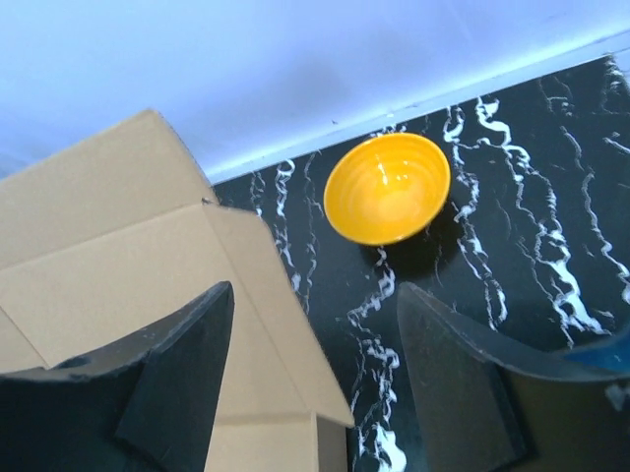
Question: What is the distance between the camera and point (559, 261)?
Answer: 12.7 inches

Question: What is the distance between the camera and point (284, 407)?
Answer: 11.8 inches

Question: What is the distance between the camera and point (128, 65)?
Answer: 17.2 inches

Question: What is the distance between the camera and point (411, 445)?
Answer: 12.2 inches

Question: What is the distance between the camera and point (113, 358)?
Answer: 3.1 inches

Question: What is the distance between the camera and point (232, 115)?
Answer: 19.9 inches

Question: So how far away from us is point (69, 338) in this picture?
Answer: 13.0 inches

